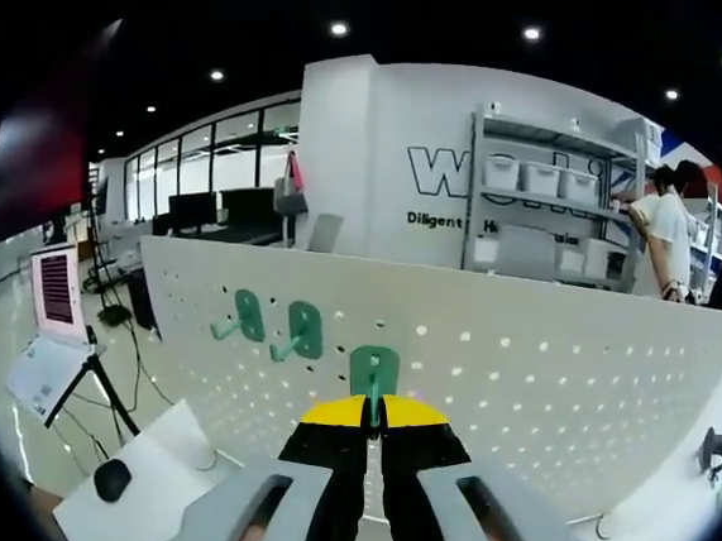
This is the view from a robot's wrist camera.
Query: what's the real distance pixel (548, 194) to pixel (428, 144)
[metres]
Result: 1.19
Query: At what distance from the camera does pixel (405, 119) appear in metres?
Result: 2.24
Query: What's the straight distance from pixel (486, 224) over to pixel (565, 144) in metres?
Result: 1.11
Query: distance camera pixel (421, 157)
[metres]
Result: 2.30
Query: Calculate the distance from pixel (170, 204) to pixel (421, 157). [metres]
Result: 2.48
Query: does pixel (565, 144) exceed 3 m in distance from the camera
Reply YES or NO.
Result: NO
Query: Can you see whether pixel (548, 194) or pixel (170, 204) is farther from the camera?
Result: pixel (170, 204)
